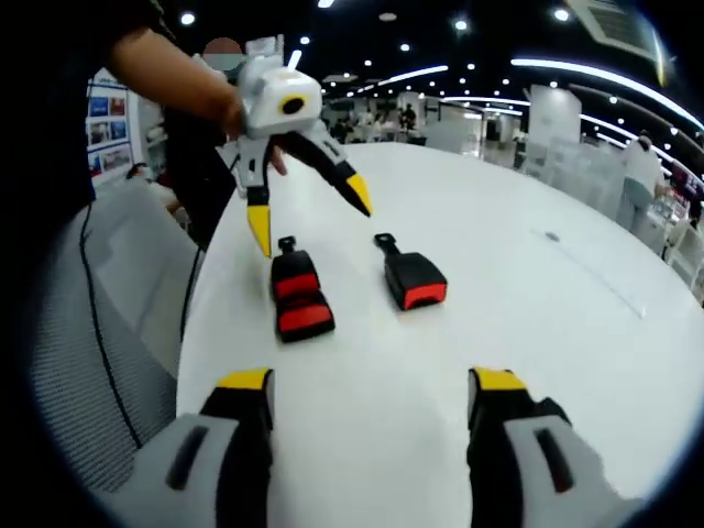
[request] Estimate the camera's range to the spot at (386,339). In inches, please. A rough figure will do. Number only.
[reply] 8
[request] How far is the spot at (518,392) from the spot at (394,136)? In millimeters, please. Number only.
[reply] 6077
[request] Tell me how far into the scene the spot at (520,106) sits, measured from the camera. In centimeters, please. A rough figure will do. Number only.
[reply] 326
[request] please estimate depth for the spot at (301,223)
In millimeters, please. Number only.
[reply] 408
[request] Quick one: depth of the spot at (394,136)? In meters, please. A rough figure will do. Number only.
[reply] 5.07
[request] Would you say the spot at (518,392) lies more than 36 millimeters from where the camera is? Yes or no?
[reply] Yes.
